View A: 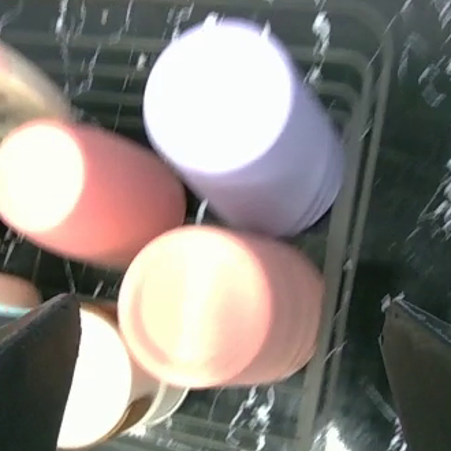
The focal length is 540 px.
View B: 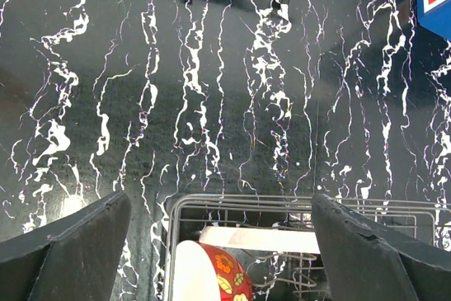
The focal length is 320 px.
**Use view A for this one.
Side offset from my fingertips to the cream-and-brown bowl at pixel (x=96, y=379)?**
Estimate: 6.2 centimeters to the left.

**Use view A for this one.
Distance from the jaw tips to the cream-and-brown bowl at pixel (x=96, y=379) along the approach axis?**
About 3.1 centimeters along the axis.

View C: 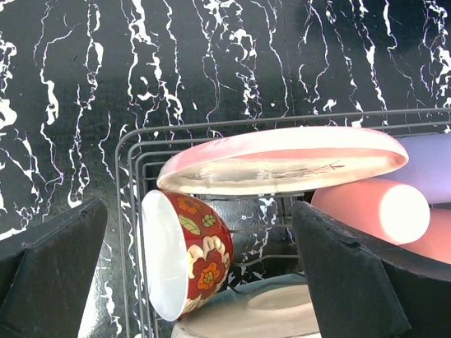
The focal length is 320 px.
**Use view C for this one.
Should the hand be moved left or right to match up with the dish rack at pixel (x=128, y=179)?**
Left.

